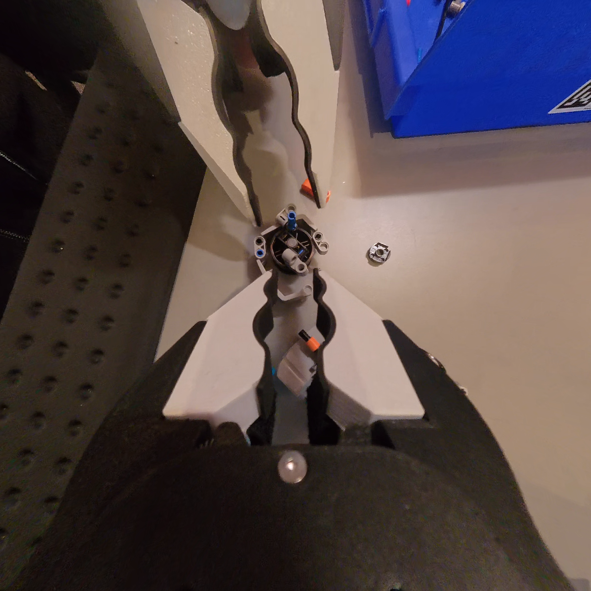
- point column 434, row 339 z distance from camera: 18.4cm
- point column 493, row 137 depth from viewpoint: 20.7cm
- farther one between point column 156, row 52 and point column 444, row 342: point column 444, row 342
